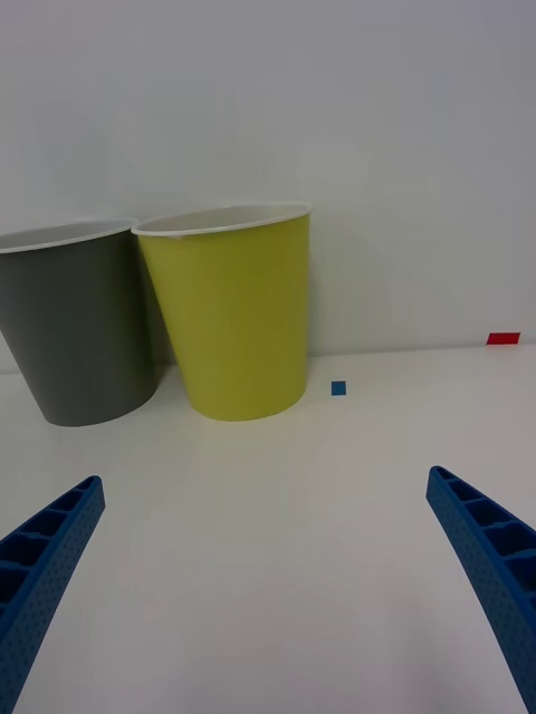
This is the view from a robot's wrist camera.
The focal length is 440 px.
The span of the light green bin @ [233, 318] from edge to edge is 16.9 cm.
